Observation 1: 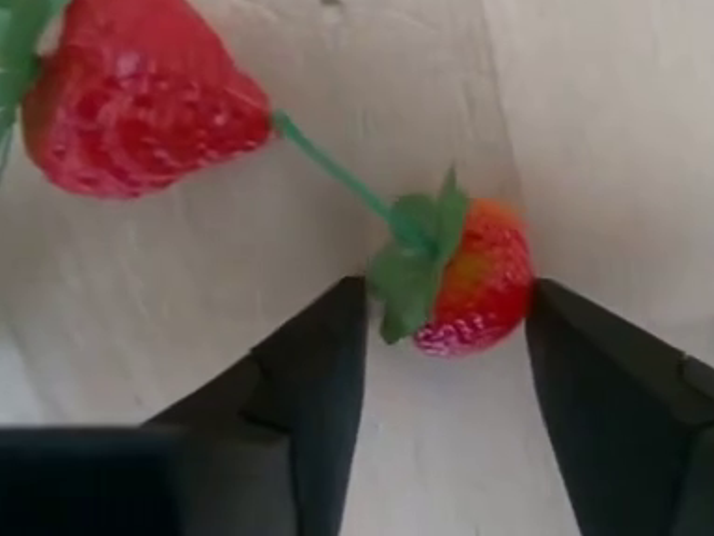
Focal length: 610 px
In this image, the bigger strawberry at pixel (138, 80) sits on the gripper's left.
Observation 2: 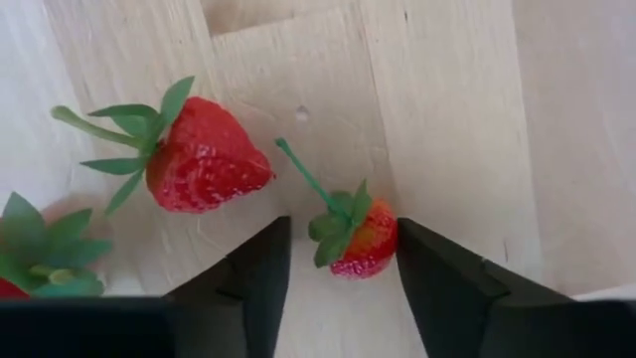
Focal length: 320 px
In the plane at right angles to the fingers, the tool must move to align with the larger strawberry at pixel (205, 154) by 0.038 m to the left and 0.033 m up.
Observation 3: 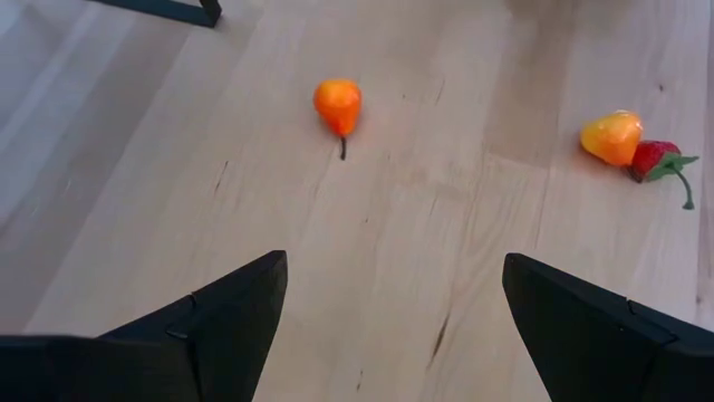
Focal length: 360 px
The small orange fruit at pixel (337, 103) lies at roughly 0.228 m from the camera.
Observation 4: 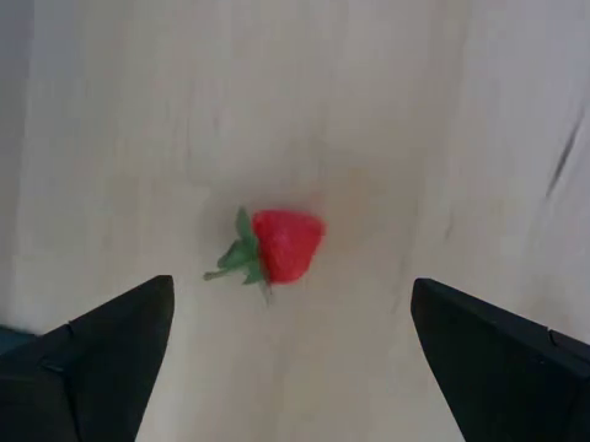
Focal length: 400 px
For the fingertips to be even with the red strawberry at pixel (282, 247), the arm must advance 0.056 m.
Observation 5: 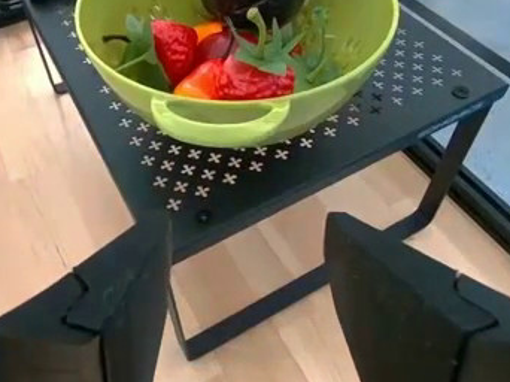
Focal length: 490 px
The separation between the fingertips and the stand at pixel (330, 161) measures 0.155 m.
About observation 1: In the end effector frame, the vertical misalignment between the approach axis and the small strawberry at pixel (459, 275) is 0.010 m up.
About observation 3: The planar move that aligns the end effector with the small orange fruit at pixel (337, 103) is 0.025 m to the left and 0.038 m up.
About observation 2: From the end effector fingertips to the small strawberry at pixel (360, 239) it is 0.013 m.
